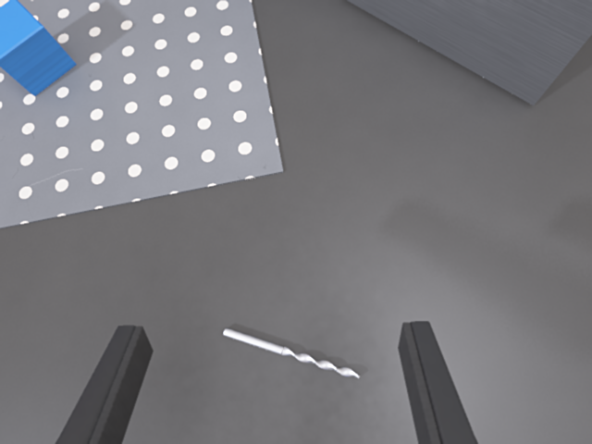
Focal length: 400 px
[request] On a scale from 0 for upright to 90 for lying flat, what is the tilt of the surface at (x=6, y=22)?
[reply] around 90 deg
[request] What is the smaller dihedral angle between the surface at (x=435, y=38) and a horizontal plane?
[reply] around 90 deg
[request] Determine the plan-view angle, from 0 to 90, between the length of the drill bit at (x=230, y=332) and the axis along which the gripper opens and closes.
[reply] around 18 deg
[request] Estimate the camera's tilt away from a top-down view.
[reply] around 19 deg
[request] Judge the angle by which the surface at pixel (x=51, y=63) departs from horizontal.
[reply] around 90 deg
